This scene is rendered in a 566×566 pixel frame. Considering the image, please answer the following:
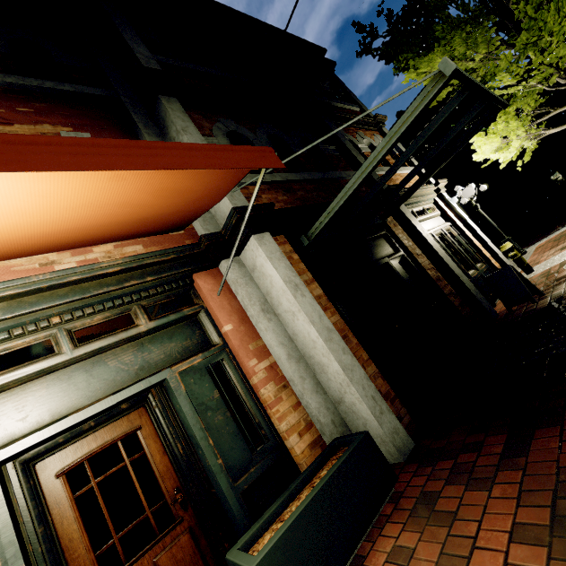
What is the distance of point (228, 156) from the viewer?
2067 millimetres

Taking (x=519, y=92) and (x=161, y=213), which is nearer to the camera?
(x=161, y=213)

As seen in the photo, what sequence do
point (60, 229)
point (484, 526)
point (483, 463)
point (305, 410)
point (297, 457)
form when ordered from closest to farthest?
1. point (484, 526)
2. point (483, 463)
3. point (60, 229)
4. point (297, 457)
5. point (305, 410)

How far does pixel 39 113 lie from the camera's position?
3963 mm

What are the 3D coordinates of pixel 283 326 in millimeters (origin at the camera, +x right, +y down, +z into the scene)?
(1, 577, 3762)

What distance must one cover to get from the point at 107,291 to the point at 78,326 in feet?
1.45

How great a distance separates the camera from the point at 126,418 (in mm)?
3647

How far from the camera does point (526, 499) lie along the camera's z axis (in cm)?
178

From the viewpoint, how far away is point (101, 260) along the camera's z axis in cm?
327

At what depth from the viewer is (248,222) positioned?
3775 millimetres

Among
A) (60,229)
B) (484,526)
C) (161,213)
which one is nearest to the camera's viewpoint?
(484,526)

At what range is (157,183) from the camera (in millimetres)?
2258

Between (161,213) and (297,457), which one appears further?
(297,457)

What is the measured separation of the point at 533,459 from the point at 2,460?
3.91 meters

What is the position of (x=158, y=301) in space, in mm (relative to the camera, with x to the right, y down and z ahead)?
(-1513, 230, 3492)

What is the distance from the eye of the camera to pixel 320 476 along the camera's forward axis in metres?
2.57

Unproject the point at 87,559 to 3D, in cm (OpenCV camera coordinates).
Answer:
(-196, 277, 289)

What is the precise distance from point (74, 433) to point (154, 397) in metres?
0.86

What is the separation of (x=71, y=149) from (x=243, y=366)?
268 cm

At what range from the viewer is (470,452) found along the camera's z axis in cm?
250

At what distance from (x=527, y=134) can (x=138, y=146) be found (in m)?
9.21

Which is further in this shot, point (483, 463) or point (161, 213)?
point (161, 213)

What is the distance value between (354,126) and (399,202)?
402 cm
